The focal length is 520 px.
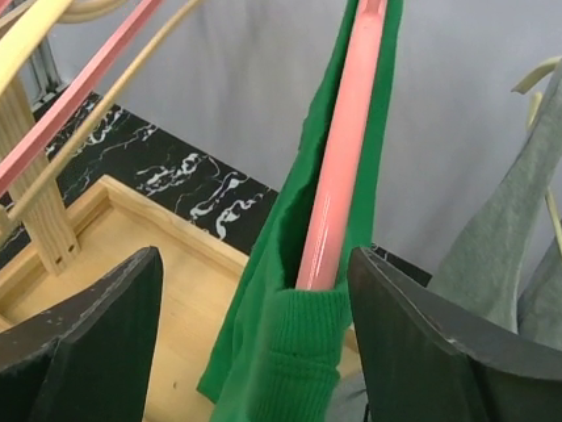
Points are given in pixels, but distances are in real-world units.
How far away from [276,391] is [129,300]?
0.07 metres

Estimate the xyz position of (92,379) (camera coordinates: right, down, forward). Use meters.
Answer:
(-0.033, 0.029, 0.089)

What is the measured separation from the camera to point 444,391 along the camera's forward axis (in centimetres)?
7.4

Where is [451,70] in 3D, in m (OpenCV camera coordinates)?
(0.162, -0.135, 0.494)

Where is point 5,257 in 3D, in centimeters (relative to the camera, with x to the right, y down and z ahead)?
(-36.1, 6.0, 65.7)

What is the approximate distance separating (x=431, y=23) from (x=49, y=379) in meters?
0.48

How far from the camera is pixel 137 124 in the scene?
82.0 centimetres

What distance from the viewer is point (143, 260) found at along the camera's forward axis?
12.7 centimetres

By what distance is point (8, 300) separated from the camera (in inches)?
23.65

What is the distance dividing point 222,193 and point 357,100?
0.59m

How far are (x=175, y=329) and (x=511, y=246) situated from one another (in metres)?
0.42

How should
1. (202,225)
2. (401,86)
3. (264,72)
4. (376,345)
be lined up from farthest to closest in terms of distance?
(202,225) > (264,72) > (401,86) > (376,345)

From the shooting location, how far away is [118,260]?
2.190 ft

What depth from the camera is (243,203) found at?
757mm

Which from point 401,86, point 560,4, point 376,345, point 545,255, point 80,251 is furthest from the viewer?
point 80,251

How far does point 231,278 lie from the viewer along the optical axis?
2.202 ft

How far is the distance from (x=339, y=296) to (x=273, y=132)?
54.6cm

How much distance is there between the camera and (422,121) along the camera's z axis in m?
0.55

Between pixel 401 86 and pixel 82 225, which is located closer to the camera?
pixel 401 86

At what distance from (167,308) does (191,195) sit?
18.3 centimetres

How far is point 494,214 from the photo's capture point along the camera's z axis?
14.21 inches

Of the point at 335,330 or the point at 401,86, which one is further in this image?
the point at 401,86
